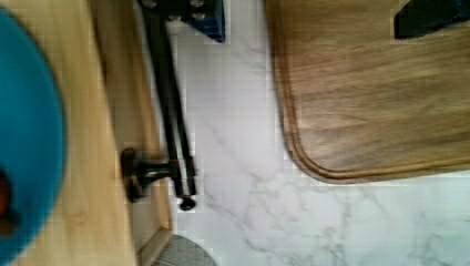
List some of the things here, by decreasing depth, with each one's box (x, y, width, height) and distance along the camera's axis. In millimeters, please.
brown wooden tray: [266, 0, 204, 183], 378 mm
wooden drawer: [0, 0, 172, 266], 273 mm
blue plate: [0, 8, 64, 258], 271 mm
red fruit: [0, 173, 10, 42], 260 mm

